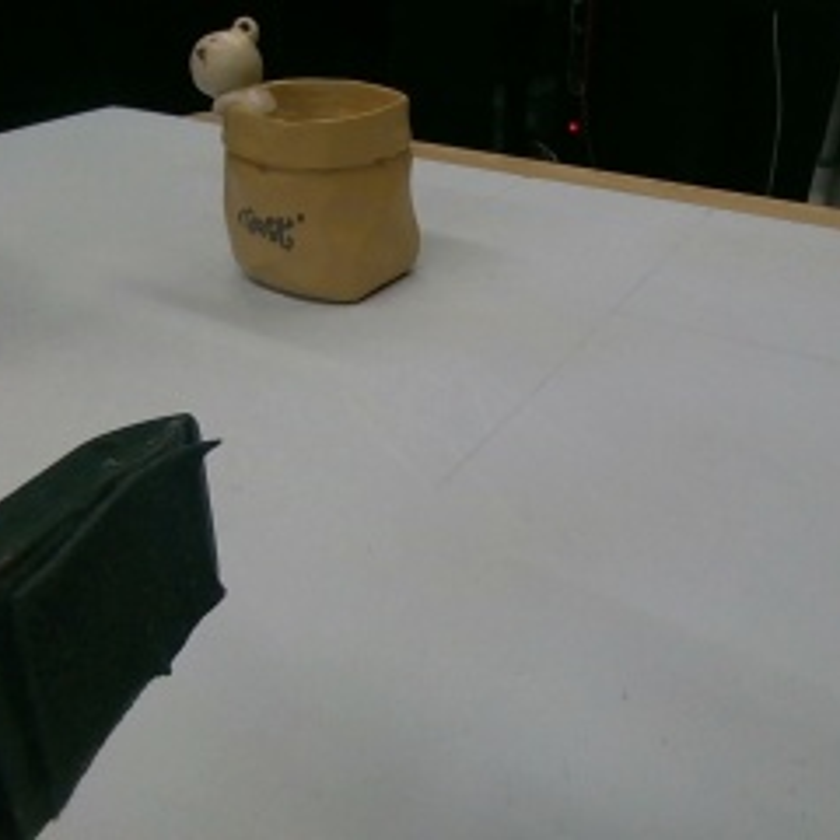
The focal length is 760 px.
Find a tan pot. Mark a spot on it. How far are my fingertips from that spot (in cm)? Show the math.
Where the fingertips would meet: pixel (580, 464), depth ≈ 11.2 cm
Tan pot: pixel (316, 162), depth ≈ 29.0 cm
Forward = object depth - fingertip depth = 29.0 - 11.2 = 17.8 cm
Right of the fingertips ≈ -8.6 cm
Down from the fingertips ≈ -10.5 cm
Total distance = √(forward² + right² + down²) = √(17.8² + (-8.6)² + (-10.5)²) = 22.4 cm
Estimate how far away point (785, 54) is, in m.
1.51
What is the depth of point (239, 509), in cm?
21.8
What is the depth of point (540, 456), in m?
0.24
